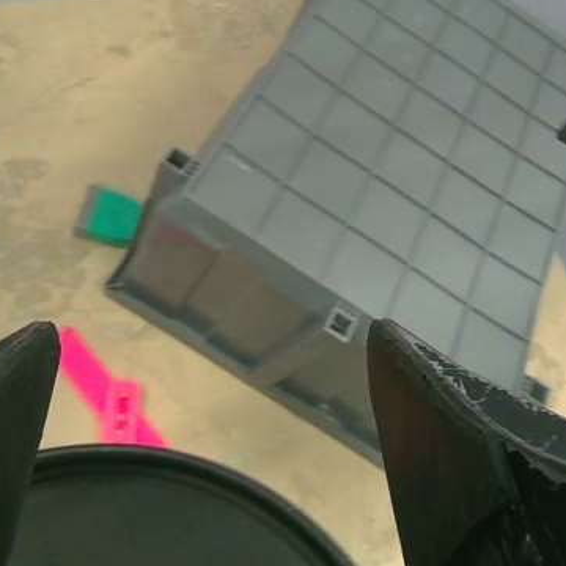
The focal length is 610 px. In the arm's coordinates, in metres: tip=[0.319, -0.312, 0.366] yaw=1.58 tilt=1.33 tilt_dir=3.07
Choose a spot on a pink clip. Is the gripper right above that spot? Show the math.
Pink clip: pixel (117, 400)
Spot straight below the gripper: (89, 479)
Error right in the picture ≈ 0.015 m
Error up in the picture ≈ 0.057 m
Picture right, in the arm's axes = (cos(yaw), sin(yaw)) = (cos(1.58), sin(1.58)) = (-0.009, 1.000)
Picture up, in the arm's axes = (-sin(yaw), cos(yaw)) = (-1.000, -0.009)
Move = error right · picture right + error up · picture up = 0.015 · (-0.009, 1.000) + 0.057 · (-1.000, -0.009) = (-0.057, 0.014) m
New position = tip + move = (0.319, -0.312) + (-0.057, 0.014) = (0.262, -0.298) m
Length of the move = √((-0.057)² + 0.014²) = 0.059 m
Lined up (within 0.02 m)? 0.059 ≥ 0.02, so no
